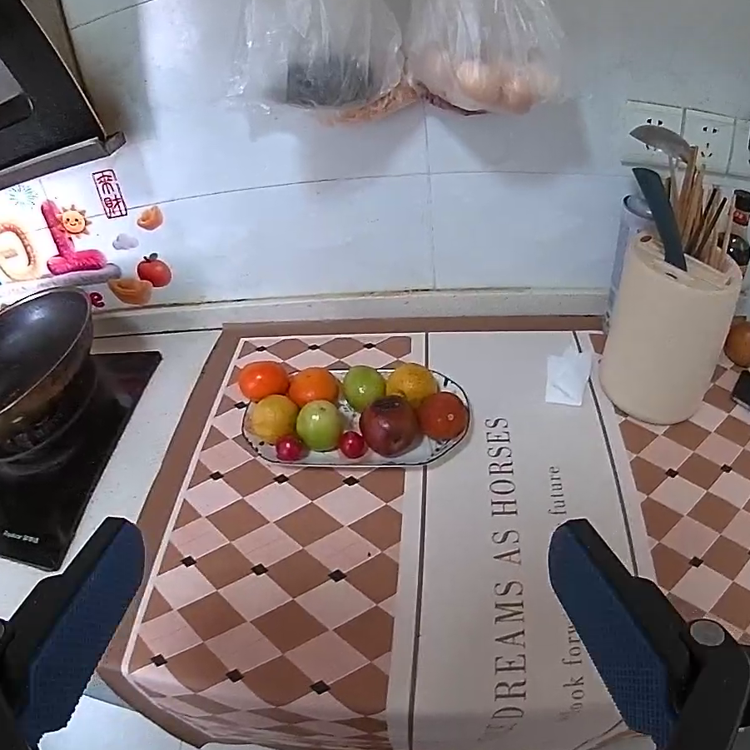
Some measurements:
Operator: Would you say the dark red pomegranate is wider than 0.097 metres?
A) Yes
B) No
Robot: B
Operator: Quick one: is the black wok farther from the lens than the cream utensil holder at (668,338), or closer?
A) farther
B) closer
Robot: A
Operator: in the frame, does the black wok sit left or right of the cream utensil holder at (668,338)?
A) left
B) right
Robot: A
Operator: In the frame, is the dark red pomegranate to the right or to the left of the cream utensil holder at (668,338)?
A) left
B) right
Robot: A
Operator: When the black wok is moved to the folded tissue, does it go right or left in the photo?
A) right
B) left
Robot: A
